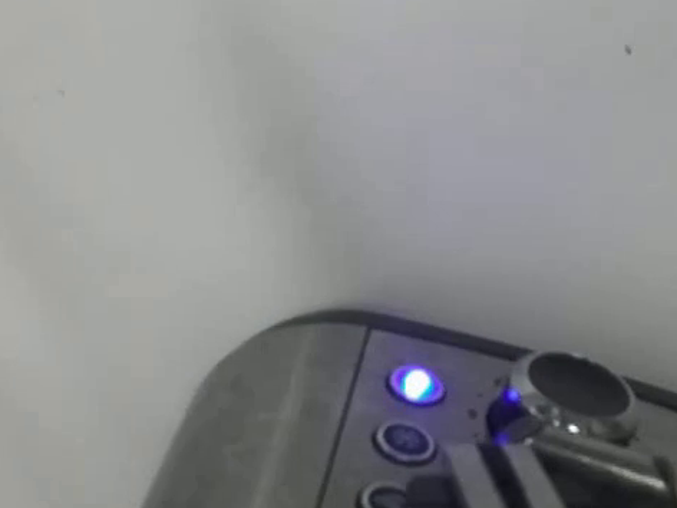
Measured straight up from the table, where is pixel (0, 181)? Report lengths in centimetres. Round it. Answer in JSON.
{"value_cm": 0}
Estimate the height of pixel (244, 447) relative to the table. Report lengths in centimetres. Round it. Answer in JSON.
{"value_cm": 6}
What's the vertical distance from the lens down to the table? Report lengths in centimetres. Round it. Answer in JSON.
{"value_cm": 24}
